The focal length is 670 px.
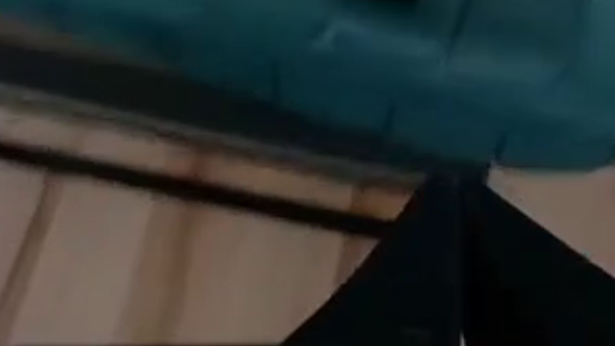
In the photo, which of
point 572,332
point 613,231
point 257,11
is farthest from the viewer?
point 613,231

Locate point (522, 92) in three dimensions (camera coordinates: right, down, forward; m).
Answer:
(0.039, -0.015, 0.117)

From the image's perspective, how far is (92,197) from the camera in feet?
1.119

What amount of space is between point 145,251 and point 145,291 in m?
0.018

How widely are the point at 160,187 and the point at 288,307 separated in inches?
3.35

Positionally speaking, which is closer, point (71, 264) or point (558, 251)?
point (558, 251)

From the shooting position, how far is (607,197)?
0.332m

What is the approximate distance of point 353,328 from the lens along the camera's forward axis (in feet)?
0.206

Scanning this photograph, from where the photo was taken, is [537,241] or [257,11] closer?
[537,241]

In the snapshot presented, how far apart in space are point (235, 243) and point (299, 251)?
0.031 m

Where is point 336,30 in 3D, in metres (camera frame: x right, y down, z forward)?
(0.005, -0.025, 0.115)

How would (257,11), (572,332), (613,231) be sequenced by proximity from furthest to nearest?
1. (613,231)
2. (257,11)
3. (572,332)

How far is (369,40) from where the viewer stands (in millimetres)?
115

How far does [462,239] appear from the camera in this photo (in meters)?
0.085

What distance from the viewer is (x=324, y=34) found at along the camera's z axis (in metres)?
0.116

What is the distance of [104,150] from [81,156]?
0.011 meters

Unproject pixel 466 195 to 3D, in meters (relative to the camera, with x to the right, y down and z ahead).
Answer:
(0.023, 0.003, 0.097)

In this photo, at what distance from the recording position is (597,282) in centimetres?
6.8

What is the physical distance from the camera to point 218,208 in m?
0.338

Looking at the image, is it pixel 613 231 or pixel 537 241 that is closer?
pixel 537 241

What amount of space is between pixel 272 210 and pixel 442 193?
0.243m

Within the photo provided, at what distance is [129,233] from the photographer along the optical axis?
338 millimetres
